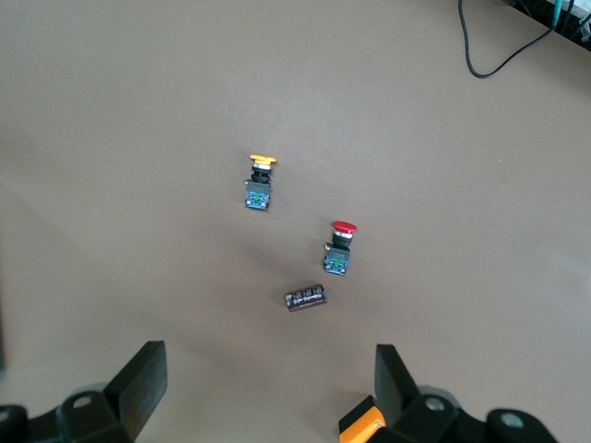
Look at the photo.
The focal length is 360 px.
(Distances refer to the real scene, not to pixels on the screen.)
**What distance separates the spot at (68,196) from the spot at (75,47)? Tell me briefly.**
Around 22.9 cm.

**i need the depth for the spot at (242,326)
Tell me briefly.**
It's about 58.6 cm away.

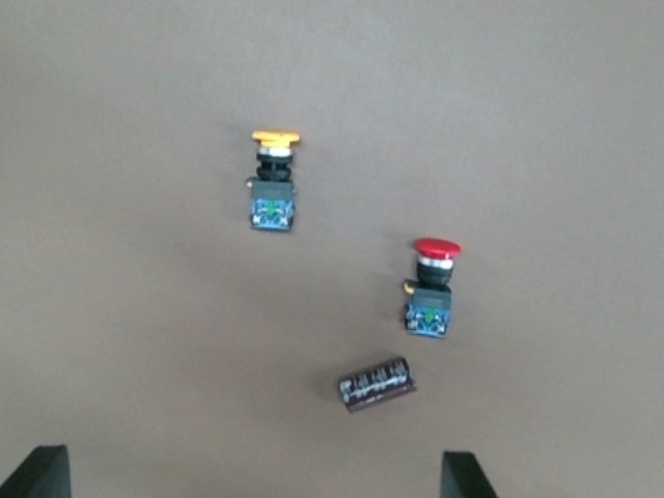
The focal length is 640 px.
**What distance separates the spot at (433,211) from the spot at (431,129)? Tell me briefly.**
Around 6.8 cm.

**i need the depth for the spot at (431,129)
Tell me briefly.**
It's about 52.9 cm away.

